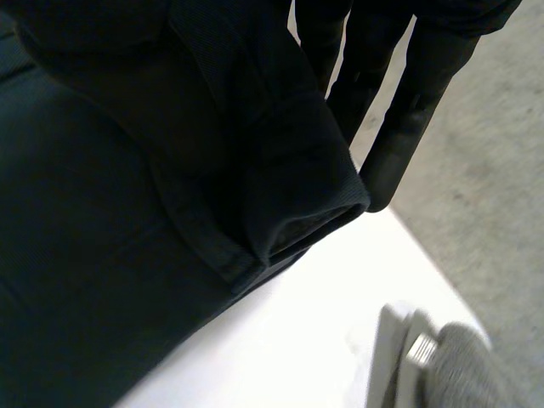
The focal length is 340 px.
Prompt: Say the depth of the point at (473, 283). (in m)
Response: Around 0.599 m.

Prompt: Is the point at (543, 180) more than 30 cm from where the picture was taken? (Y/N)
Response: Y.

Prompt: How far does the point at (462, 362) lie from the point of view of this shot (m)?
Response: Roughly 0.291 m from the viewpoint.

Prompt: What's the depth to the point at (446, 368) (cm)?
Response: The point at (446, 368) sits about 28.4 cm away.

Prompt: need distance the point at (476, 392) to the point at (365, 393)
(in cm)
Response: 8.2 cm

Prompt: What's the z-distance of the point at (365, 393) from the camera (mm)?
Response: 277 mm or so.

